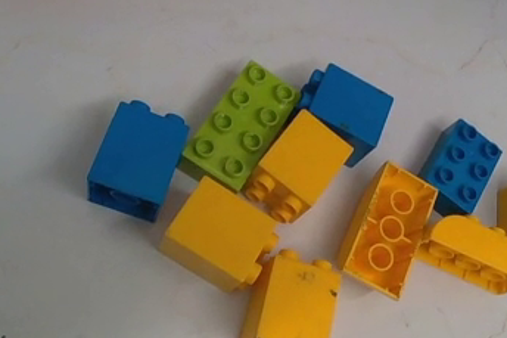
**what is distance between the green brick located at x=226, y=148 and the yellow brick located at x=220, y=236**
1.9 inches.

**To grasp the yellow brick located at x=220, y=236, what opening width is needed?**
1.6 inches.

**How far from the camera would you say the yellow brick located at x=220, y=236 is?**
9.6 inches.

**Give me the depth of the green brick located at x=226, y=148.**
10.7 inches.

